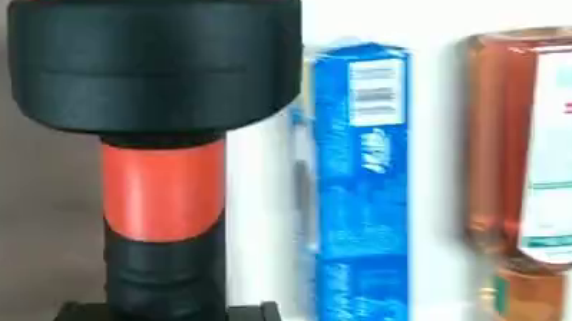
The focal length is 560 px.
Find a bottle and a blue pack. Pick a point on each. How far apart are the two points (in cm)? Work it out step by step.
Bottle: pixel (566, 144), depth ≈ 29.0 cm
Blue pack: pixel (361, 222), depth ≈ 30.8 cm
Gap across the image ≈ 11.2 cm
Depth gap = 30.8 - 29.0 = 1.8 cm
Straight-line distance = √(gap across the image² + depth gap²) = √(11.2² + 1.8²) = 11.3 cm
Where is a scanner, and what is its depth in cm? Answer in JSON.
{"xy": [159, 50], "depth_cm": 8.5}
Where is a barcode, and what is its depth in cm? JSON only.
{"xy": [376, 93], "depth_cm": 28.8}
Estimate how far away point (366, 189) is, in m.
0.30
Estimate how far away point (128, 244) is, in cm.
10.9
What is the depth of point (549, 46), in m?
0.28
